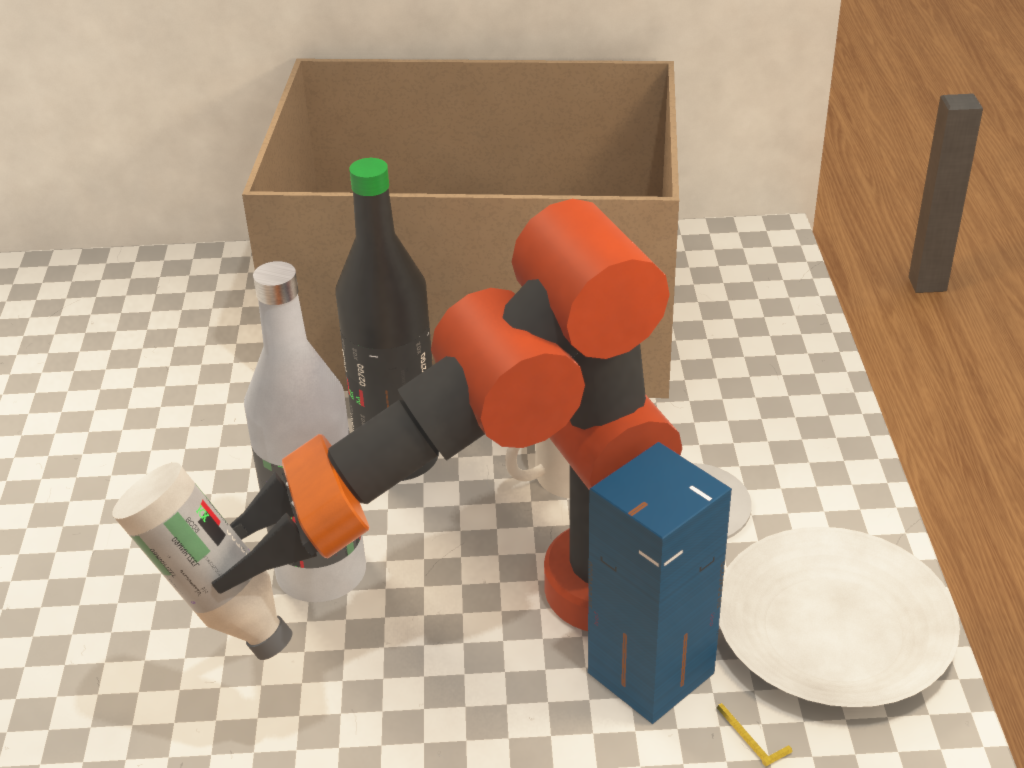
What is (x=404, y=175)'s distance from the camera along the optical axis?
60.67 inches

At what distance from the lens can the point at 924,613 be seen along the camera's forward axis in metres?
1.146

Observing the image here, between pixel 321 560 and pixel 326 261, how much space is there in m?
0.291

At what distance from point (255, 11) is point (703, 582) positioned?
76.4 cm

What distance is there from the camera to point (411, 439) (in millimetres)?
969

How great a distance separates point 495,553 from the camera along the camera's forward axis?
1228 mm

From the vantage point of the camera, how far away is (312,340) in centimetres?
136.5

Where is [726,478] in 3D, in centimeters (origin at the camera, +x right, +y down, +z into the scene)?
(19.0, 8.4, 128.6)

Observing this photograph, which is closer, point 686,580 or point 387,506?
point 686,580

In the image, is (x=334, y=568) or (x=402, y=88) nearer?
(x=334, y=568)

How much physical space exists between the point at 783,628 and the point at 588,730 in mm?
183

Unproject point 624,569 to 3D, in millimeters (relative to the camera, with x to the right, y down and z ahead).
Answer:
(79, 130, 1015)

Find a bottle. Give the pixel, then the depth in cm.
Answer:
[380,304], 118.1 cm

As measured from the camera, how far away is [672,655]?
1054 millimetres

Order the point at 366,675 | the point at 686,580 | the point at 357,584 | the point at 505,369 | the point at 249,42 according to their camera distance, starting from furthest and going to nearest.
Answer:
the point at 249,42 → the point at 357,584 → the point at 366,675 → the point at 686,580 → the point at 505,369

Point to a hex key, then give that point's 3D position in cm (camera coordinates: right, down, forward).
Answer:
(751, 741), at (17.6, 26.2, 106.5)

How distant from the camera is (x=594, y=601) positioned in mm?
1066

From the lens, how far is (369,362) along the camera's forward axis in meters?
1.217

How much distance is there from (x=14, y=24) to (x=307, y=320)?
0.435 metres
